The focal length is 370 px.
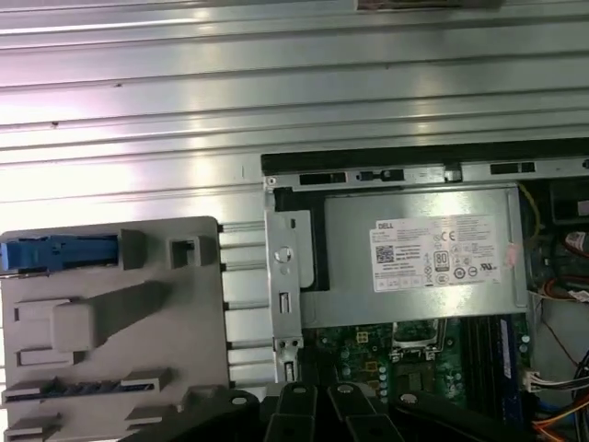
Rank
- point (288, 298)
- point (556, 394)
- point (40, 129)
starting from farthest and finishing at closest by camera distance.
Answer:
1. point (40, 129)
2. point (556, 394)
3. point (288, 298)

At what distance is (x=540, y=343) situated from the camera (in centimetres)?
36.7

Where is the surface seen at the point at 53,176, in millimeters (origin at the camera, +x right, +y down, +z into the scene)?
(-247, -50, 374)

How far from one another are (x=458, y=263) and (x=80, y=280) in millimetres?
341

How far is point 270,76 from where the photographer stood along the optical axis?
1.256 feet

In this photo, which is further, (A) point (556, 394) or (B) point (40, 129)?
(B) point (40, 129)

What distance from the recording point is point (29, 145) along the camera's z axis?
0.375m

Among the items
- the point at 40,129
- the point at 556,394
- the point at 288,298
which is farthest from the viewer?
the point at 40,129

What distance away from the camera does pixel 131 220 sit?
0.372 m

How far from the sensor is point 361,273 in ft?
0.711

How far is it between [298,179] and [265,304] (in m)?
0.197

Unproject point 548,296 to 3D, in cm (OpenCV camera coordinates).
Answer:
(24.4, 6.8, 34.5)

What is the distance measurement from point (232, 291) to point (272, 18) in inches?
11.40

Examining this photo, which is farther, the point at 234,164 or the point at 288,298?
the point at 234,164

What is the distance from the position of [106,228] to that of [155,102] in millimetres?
140

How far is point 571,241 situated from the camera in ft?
1.017

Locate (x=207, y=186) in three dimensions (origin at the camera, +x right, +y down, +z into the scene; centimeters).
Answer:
(-8.7, -4.0, 37.6)

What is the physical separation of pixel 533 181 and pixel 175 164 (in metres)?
0.312

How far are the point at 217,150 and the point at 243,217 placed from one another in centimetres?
7.5

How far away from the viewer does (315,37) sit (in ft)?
1.265

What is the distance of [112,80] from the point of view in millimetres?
380

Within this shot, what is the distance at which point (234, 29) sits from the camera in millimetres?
384

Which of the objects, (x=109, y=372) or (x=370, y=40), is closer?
(x=109, y=372)
